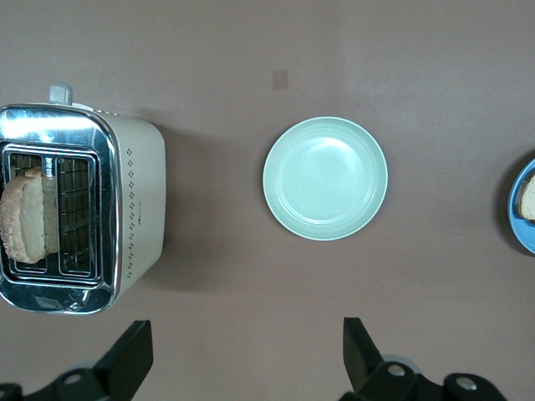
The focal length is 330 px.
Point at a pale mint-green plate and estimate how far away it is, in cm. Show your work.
Position in the image: (326, 173)
Edge pixels: (263, 178), (387, 178)
Size in pixels = 387 - 263 = 124 px
Real size ≈ 20.0 cm
Depth = focal length · real size / size in pixels = 330 · 20.0 / 124 = 53.2 cm
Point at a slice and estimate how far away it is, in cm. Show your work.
Position in the image: (28, 216)
Edge pixels: (25, 173), (30, 263)
Size in pixels = √((30 - 25)² + (263 - 173)²) = 90 px
Real size ≈ 9.7 cm
Depth = focal length · real size / size in pixels = 330 · 9.7 / 90 = 35.6 cm
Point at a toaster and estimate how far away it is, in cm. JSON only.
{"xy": [101, 159], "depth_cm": 35.7}
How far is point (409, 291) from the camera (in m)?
0.575
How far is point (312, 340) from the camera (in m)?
0.595
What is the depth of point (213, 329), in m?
0.593
